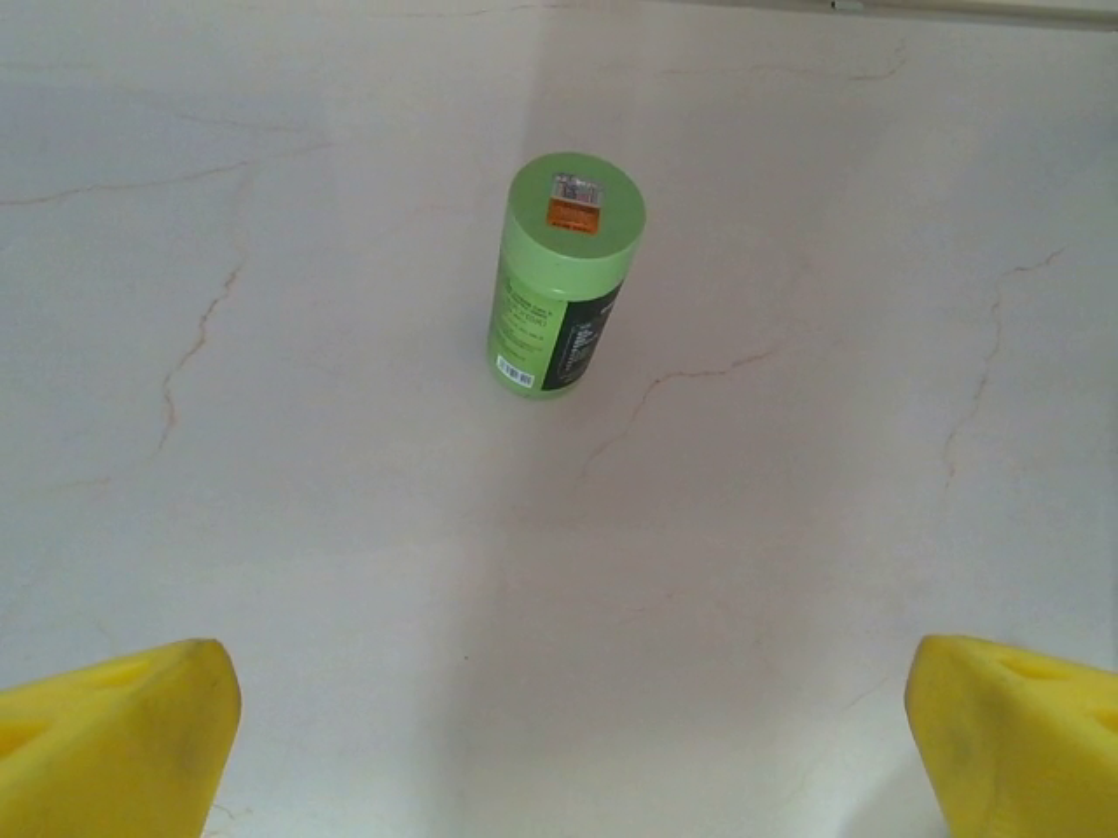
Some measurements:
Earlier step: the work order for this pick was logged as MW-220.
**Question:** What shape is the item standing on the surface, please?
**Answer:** A cylinder

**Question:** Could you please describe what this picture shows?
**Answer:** A green cylindrical container with a dark label panel stands on a pale, veined surface, with two yellow gripper fingers at the lower corners.

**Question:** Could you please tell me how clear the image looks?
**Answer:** The image is somewhat soft and grainy, so the small print is hard to read.

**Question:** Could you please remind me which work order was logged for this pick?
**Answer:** The work order logged for this pick was MW-220.

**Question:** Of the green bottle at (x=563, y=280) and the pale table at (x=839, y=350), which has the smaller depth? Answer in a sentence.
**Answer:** The green bottle is in front.

